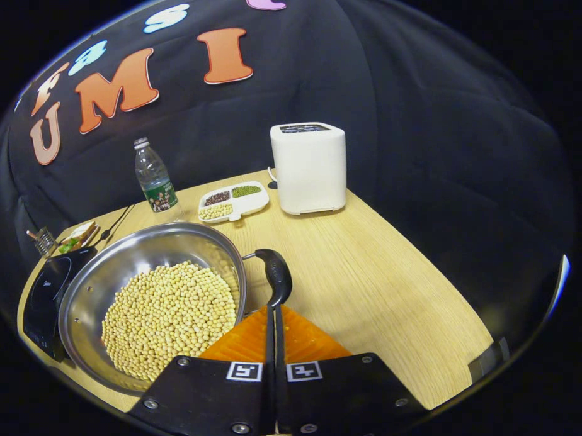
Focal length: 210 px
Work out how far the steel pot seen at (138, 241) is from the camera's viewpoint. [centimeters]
roughly 24.0 cm

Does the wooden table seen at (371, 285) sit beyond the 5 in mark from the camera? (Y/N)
Y

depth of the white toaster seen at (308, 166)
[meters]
roughly 0.301 m

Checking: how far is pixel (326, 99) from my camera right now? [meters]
roughly 0.590 m

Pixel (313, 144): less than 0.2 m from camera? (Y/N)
N

